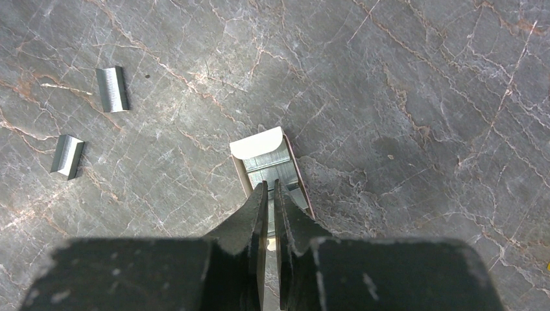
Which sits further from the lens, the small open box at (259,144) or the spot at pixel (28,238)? The spot at pixel (28,238), by depth.
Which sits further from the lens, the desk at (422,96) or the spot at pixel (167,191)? The spot at pixel (167,191), by depth.
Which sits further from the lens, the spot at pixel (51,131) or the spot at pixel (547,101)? The spot at pixel (51,131), by depth.
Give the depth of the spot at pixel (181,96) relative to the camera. Looks like 16.5 centimetres.
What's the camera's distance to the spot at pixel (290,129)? It's about 16.2 centimetres away.
